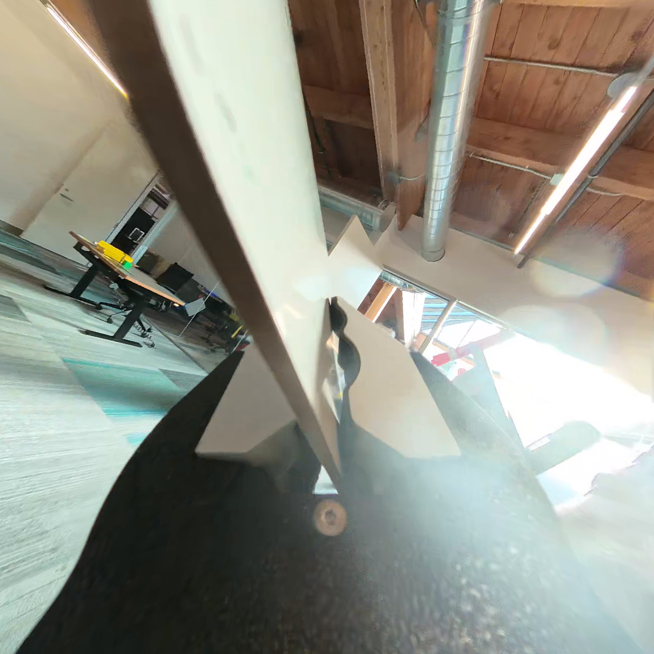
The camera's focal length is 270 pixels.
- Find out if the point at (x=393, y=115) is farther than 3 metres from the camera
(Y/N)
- N.
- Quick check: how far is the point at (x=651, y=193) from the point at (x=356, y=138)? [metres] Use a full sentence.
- The 3D distance between the point at (x=651, y=193) and the point at (x=356, y=138) comes to 2.77 metres.
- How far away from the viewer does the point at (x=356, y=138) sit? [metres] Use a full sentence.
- The distance from the camera to the point at (x=356, y=138) is 3.37 metres.
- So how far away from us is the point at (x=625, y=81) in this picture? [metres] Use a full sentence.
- The distance between the lens and the point at (x=625, y=81) is 1.62 metres.
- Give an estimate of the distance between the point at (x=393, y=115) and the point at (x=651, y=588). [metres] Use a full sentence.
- A straight line from the point at (x=393, y=115) to the point at (x=651, y=588) would be 2.66 metres long.
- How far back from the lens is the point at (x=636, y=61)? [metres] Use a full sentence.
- The range from the camera to the point at (x=636, y=61) is 1.59 metres.
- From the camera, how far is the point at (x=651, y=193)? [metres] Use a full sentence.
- Seen from the camera, the point at (x=651, y=193) lies at a depth of 1.85 metres.
